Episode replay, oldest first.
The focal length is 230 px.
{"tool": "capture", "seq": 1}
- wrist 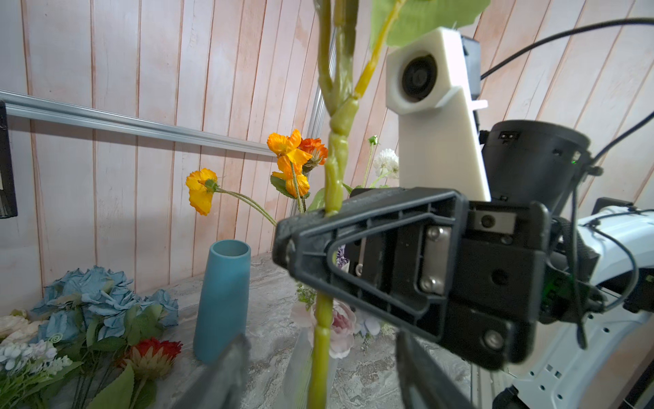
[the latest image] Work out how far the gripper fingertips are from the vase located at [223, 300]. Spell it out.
three hundred seventy-five millimetres
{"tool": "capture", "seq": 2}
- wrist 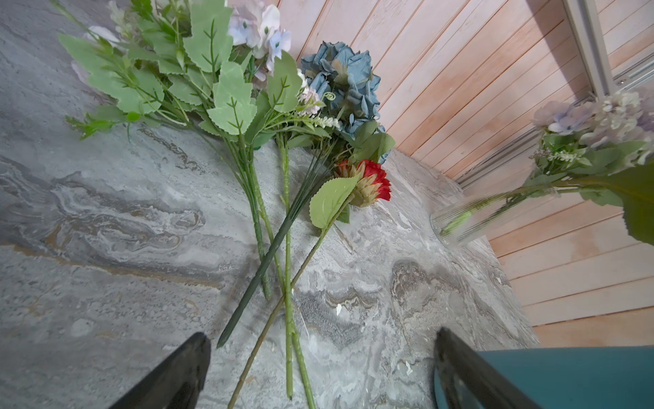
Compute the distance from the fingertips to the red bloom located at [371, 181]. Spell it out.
two hundred fifty-six millimetres
